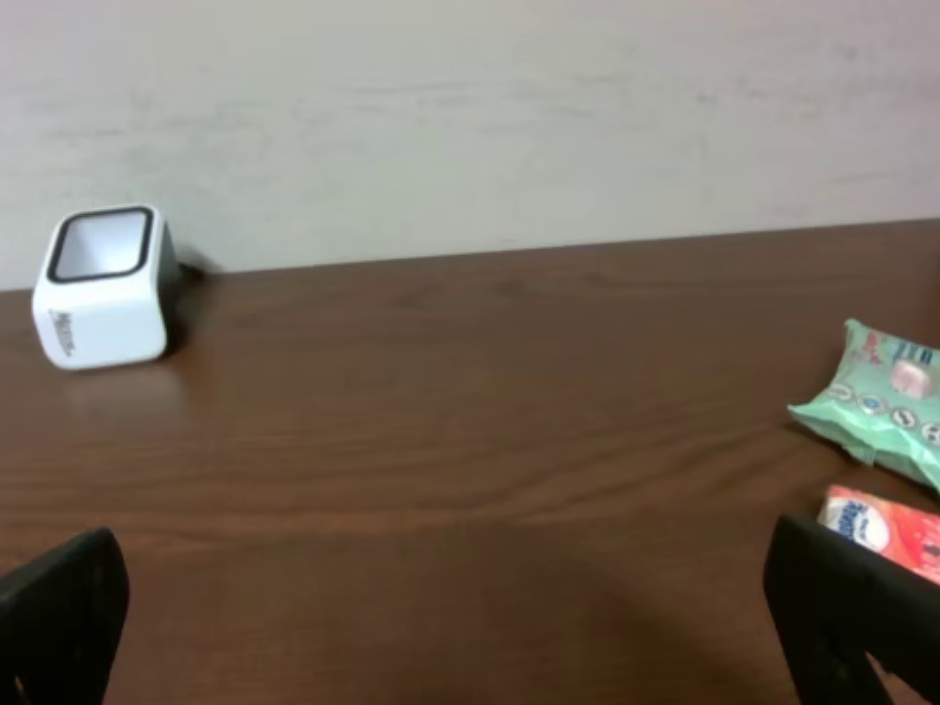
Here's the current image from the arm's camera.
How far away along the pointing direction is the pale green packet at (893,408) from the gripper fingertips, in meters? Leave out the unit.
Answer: 0.22
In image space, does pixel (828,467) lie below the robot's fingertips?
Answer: no
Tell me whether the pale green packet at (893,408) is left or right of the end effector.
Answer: right
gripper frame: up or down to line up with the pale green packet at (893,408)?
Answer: down
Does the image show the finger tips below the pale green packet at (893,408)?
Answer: yes
